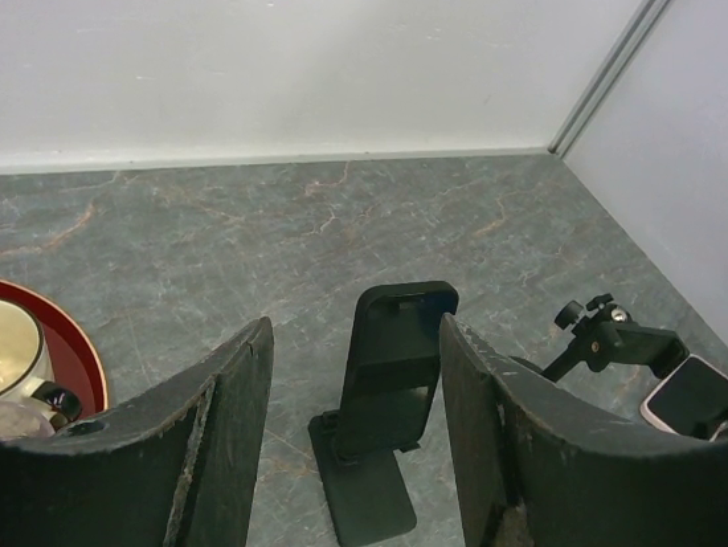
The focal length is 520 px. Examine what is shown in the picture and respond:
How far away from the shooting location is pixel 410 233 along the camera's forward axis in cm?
68.6

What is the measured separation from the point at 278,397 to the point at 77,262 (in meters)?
0.25

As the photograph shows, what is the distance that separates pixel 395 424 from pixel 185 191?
1.280 ft

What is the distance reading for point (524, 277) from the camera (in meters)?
0.69

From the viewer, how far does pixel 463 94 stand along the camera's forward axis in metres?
0.79

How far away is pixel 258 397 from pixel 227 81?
22.66 inches

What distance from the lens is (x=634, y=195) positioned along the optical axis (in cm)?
85.3

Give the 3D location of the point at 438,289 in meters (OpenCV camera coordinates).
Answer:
(0.051, 0.011, 0.355)

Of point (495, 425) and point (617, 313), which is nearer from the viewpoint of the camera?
point (495, 425)

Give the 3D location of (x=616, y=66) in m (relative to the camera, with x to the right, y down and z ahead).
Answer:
(0.412, -0.338, 0.837)

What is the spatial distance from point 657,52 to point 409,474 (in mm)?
737

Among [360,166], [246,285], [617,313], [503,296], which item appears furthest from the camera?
[360,166]

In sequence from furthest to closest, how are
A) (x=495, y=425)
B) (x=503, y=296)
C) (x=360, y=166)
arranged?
(x=360, y=166) > (x=503, y=296) > (x=495, y=425)

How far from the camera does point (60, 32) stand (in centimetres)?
51.0

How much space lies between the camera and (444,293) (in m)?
0.36

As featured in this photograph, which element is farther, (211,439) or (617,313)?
(617,313)

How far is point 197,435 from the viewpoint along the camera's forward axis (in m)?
0.08

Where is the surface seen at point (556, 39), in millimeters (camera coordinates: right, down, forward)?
(290, -353, 772)

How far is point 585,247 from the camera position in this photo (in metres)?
0.77

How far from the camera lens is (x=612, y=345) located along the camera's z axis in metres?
0.38

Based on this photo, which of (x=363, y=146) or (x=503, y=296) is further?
(x=363, y=146)

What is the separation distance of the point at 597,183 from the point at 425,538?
0.70 metres

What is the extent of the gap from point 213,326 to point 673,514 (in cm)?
50.3
